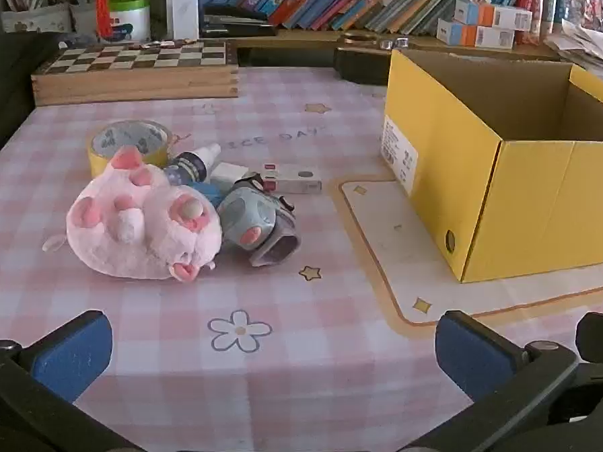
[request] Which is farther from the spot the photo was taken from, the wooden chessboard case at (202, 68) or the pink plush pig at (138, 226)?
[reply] the wooden chessboard case
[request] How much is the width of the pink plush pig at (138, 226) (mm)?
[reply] 96 mm
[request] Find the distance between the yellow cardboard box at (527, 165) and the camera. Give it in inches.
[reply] 11.8 in
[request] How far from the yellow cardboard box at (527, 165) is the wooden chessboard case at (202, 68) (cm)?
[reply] 45.0 cm
